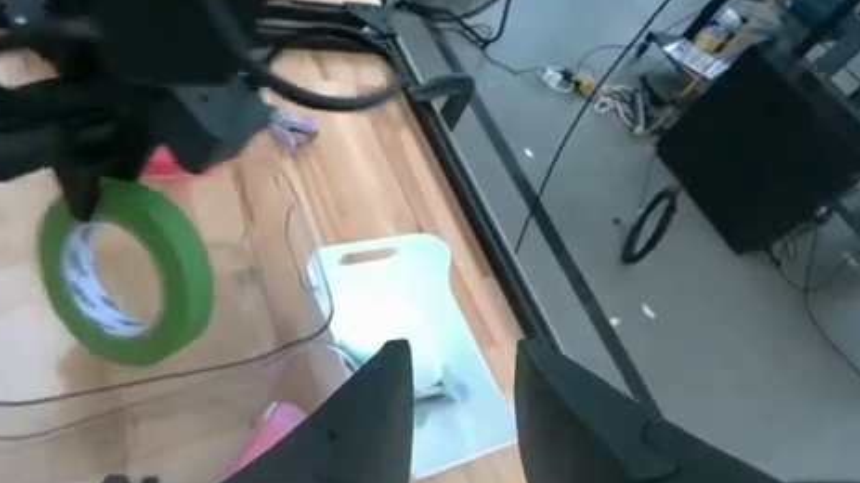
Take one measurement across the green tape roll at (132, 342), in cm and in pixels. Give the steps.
Actual size ≈ 9.3 cm
Edge pixels: (96, 206), (166, 358)
Size in pixels = sqrt((166 - 96)^2 + (358 - 206)^2) = 167 px
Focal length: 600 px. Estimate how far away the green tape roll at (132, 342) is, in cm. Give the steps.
Depth = focal length * actual size / size in pixels = 600 * 9.3 / 167 = 33.4 cm
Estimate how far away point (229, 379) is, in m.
0.48
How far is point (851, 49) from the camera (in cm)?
245.6
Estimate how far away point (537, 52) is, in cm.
290.8
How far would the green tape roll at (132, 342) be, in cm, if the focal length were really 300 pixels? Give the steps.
Depth = focal length * actual size / size in pixels = 300 * 9.3 / 167 = 16.7 cm
